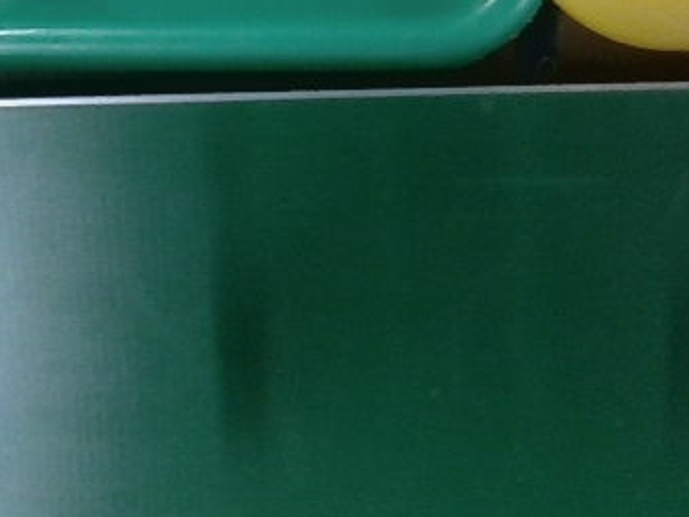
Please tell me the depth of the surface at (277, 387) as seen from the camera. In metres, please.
0.192 metres or so.
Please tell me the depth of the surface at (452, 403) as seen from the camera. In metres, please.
0.195 metres or so.
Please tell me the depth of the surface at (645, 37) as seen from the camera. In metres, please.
0.225 metres or so.
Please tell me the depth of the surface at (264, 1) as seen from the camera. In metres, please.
0.230 metres or so.
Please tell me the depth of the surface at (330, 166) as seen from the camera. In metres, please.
0.185 metres or so.
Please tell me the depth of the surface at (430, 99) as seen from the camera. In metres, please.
0.183 metres or so.
